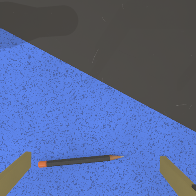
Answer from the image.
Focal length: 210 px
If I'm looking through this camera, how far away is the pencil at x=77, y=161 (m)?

approx. 0.236 m

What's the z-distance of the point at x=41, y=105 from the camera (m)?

approx. 0.241 m

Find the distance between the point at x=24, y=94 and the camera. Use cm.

approx. 24.1 cm

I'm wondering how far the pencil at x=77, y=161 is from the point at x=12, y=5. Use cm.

approx. 19.0 cm

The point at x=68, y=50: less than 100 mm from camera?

no

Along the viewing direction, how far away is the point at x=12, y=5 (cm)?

approx. 23.9 cm

